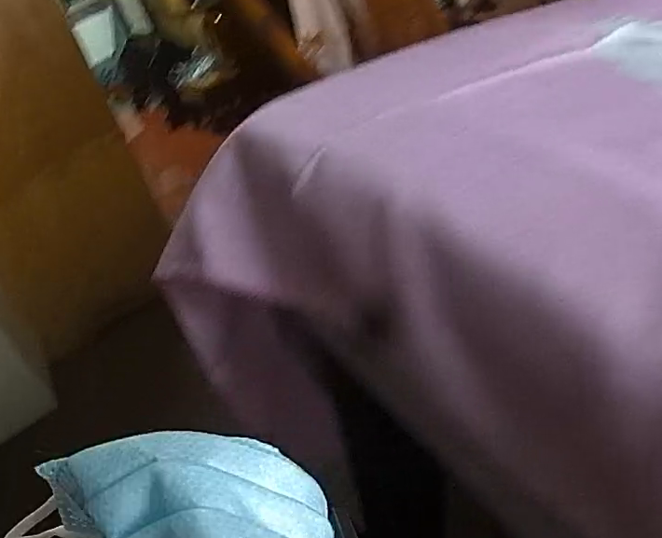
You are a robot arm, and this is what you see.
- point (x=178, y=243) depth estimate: 32.2 centimetres
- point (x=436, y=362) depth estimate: 19.2 centimetres
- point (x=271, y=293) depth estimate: 28.4 centimetres
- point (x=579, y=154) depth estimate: 21.7 centimetres
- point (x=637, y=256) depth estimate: 16.2 centimetres
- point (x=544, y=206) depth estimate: 18.4 centimetres
